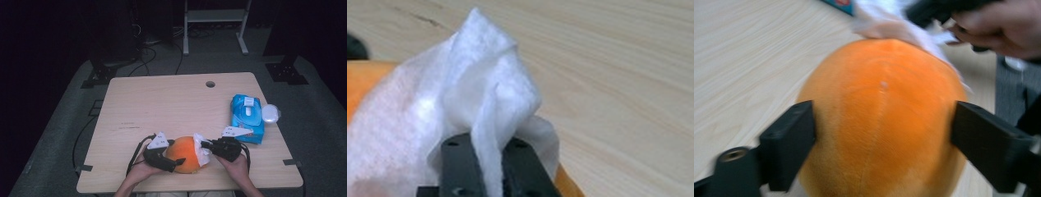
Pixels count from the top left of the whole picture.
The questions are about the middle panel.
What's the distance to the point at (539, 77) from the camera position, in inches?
Roughly 10.9 in
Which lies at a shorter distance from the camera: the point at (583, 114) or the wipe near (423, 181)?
The wipe near (423, 181)
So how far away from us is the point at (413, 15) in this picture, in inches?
Roughly 15.7 in
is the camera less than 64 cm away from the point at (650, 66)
Yes
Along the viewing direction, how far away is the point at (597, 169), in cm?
Roughly 20.7 cm
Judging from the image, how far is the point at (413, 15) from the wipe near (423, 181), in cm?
Roughly 33.8 cm
